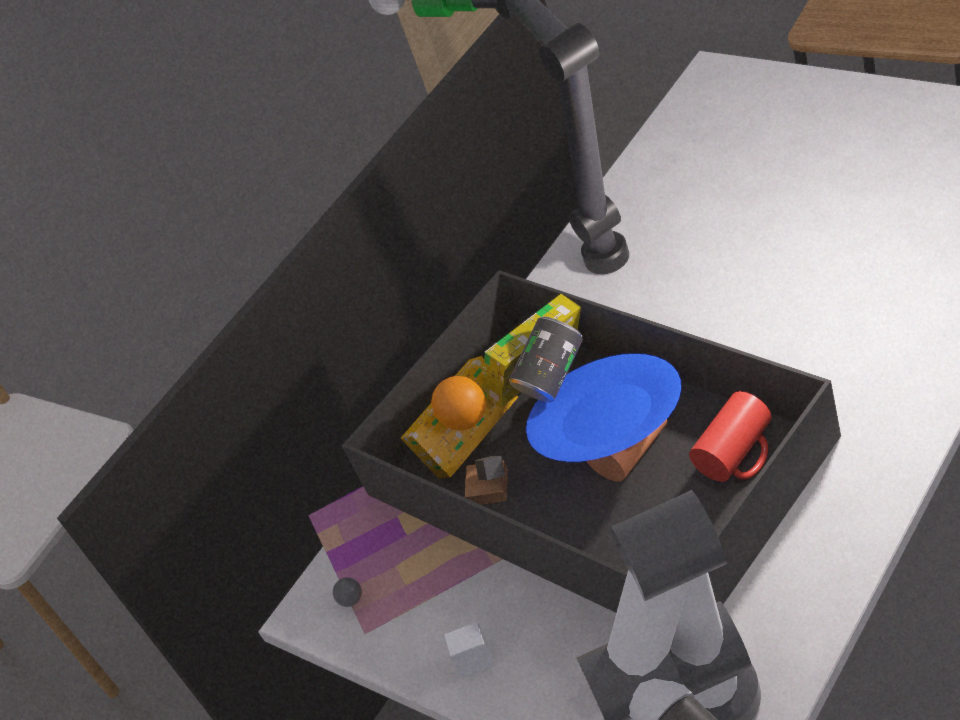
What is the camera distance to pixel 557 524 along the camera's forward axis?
2233 mm

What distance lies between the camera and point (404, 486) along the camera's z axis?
225.9 centimetres

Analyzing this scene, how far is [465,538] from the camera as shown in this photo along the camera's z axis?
2256mm

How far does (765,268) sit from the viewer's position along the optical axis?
2.48 m

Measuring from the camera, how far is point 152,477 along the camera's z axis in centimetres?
249.6

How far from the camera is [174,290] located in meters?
4.37

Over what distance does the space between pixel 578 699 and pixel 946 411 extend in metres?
0.67

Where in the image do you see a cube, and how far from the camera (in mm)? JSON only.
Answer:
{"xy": [489, 468], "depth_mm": 2262}

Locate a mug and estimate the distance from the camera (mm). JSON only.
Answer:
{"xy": [732, 438], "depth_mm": 2138}

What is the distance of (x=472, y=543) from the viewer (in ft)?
7.39

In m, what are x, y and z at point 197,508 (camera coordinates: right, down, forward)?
(-0.477, 0.251, 2.600)

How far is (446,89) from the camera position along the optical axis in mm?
2886

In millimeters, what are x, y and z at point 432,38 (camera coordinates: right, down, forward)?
(-122, -825, 3948)

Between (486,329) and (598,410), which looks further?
(486,329)

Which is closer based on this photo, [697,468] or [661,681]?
[661,681]

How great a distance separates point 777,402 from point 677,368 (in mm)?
175

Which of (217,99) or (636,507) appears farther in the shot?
(217,99)

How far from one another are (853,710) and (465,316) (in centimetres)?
112.6

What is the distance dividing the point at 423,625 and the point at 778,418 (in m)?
0.60
